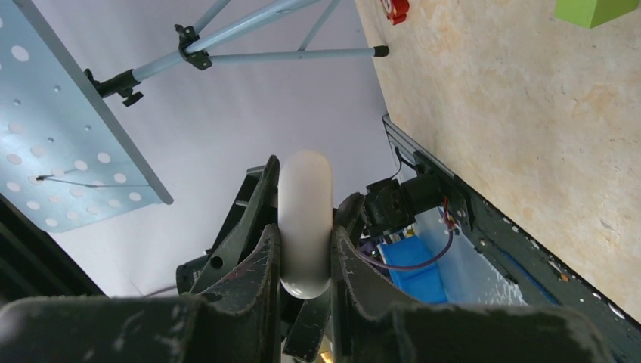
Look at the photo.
**Question:** I want to know how far the spot at pixel (x=475, y=252) is from the spot at pixel (x=351, y=185).
A) 416 millimeters
B) 656 millimeters
**Answer:** A

**Question:** Estimate how far from the lens the spot at pixel (x=475, y=252) is.
A) 541 millimeters
B) 289 millimeters
**Answer:** A

**Question:** the depth at the spot at pixel (x=568, y=113)?
A) 235 millimeters
B) 124 millimeters
C) 65 millimeters
**Answer:** A

**Question:** Depth of the spot at pixel (x=524, y=264) from the viewer?
A) 946 millimeters
B) 610 millimeters
C) 393 millimeters
**Answer:** C

